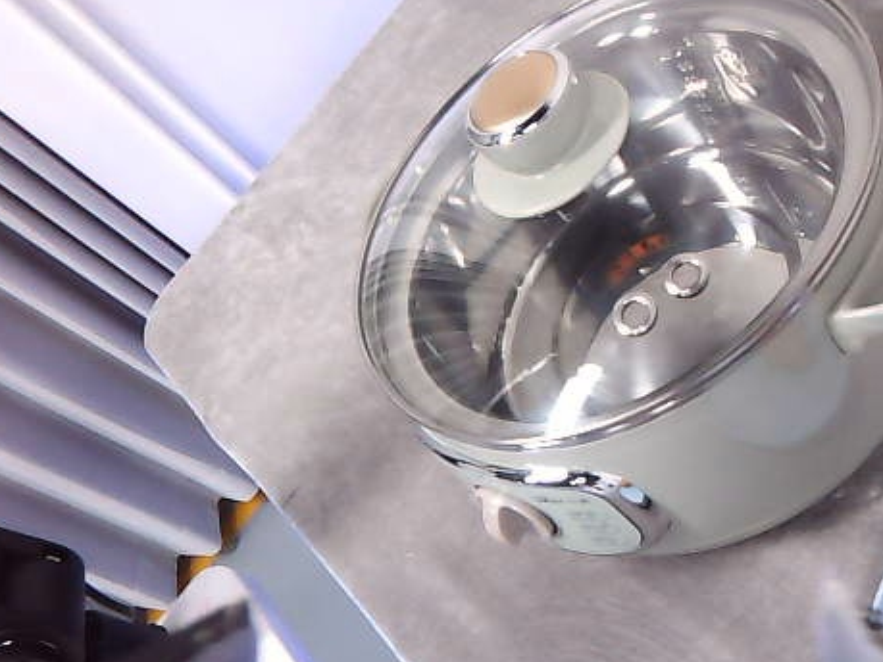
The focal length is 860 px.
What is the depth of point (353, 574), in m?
0.531
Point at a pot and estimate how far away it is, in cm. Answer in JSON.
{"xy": [651, 397], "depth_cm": 31.4}
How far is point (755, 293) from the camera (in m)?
0.444
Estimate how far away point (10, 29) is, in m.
1.016
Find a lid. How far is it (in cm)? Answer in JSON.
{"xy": [633, 191], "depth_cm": 46.6}
